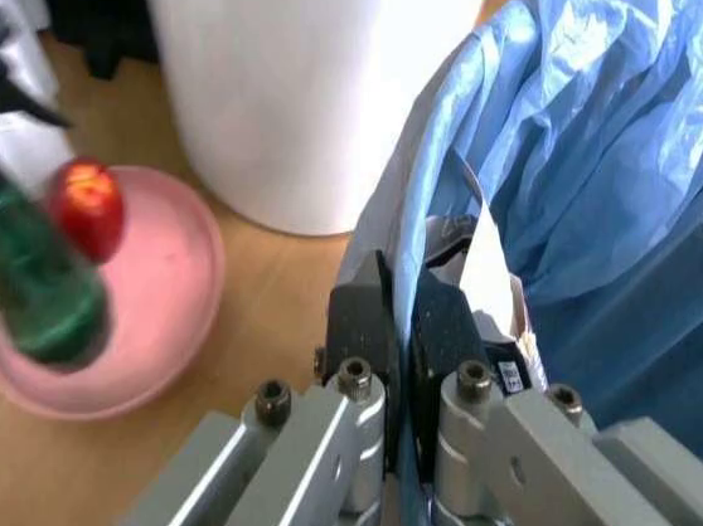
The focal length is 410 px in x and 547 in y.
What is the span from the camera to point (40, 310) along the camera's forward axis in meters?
0.308

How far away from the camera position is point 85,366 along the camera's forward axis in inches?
13.97

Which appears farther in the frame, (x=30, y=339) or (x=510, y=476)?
(x=30, y=339)

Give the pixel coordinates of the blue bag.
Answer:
[612,184]

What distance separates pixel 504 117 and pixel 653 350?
5.25 inches

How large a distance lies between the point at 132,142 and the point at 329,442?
0.503 m

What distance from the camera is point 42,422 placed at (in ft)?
1.109

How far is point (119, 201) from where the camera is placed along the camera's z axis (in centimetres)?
38.3

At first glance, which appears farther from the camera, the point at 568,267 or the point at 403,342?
the point at 568,267

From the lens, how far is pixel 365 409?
8.7cm

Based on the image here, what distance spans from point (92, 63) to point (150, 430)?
0.379m

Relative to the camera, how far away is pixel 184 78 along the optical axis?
39.9 centimetres

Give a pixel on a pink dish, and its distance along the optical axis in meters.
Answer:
(146, 305), 0.394 meters

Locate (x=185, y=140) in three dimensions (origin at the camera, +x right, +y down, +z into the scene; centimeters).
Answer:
(-18.8, -10.4, 46.6)

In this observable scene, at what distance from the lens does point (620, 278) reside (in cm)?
21.6

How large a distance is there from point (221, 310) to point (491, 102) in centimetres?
31.8

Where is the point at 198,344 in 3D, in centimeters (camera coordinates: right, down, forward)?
(-13.9, 5.6, 37.2)

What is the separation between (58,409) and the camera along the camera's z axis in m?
0.334

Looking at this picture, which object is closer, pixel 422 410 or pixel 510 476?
pixel 510 476
